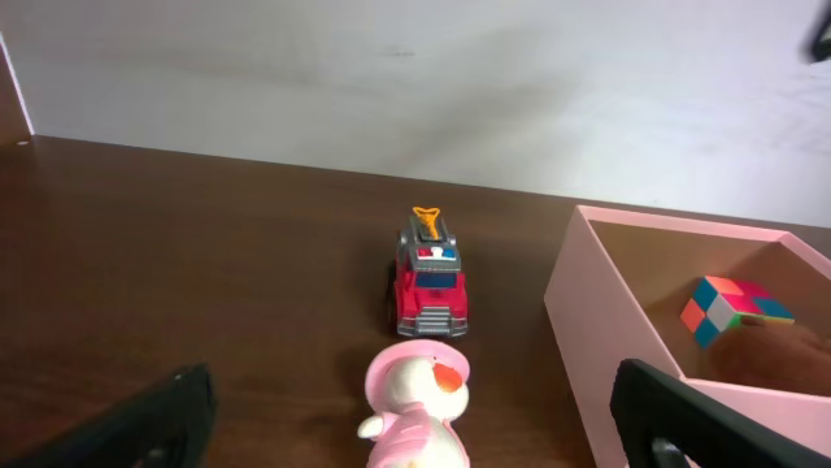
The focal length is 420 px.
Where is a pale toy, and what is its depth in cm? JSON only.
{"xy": [420, 369], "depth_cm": 25.1}
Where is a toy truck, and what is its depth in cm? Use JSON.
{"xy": [429, 297], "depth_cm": 31.8}
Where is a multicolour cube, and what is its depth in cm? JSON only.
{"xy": [729, 299], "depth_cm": 34.8}
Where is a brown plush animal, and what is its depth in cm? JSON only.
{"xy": [769, 355], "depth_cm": 30.0}
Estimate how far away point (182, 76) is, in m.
0.570
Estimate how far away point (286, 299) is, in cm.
36.9
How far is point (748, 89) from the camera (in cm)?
55.1
